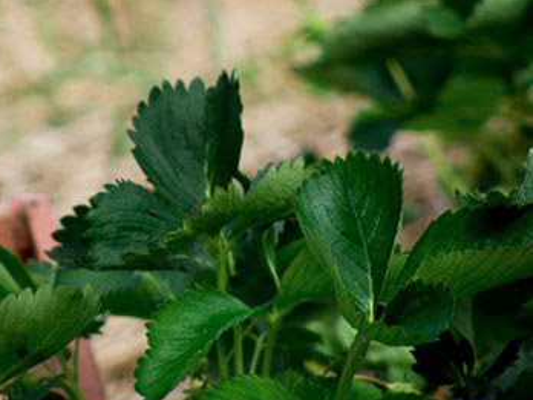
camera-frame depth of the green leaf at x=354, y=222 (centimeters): 74
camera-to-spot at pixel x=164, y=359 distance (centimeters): 74
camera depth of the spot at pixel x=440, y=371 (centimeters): 77
